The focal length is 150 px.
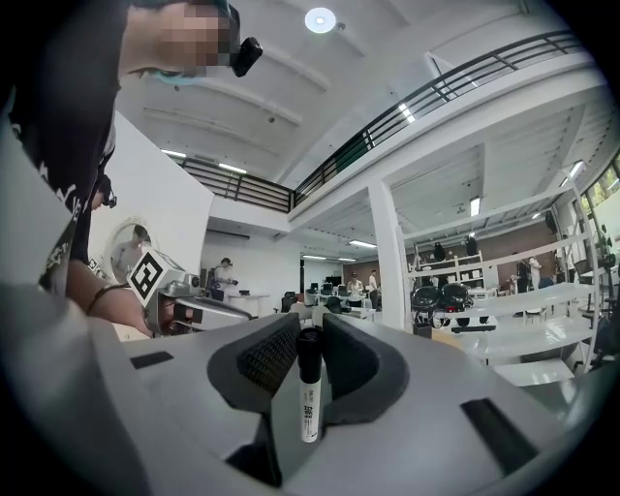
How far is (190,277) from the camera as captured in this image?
0.649 feet

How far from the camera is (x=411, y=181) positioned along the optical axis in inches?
82.13

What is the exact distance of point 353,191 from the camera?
6.981 feet

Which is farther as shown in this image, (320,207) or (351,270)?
(351,270)

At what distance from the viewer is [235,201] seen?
312.7 centimetres

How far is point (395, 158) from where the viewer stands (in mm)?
1567

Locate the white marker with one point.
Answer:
[309, 392]

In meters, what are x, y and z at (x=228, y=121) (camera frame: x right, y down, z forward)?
(-2.893, -4.263, 3.814)

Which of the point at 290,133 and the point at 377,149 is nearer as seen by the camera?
the point at 377,149

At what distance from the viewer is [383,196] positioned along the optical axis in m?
1.701

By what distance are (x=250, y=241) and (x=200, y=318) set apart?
4.396m

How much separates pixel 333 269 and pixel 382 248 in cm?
522.2

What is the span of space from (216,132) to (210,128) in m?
0.279

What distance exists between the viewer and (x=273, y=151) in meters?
5.382

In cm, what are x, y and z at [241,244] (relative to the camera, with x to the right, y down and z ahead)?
(-203.2, 2.2, 404.8)

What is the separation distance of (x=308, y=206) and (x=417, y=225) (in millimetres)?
3239

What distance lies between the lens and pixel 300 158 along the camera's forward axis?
435.7 centimetres

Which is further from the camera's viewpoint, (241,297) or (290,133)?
(290,133)
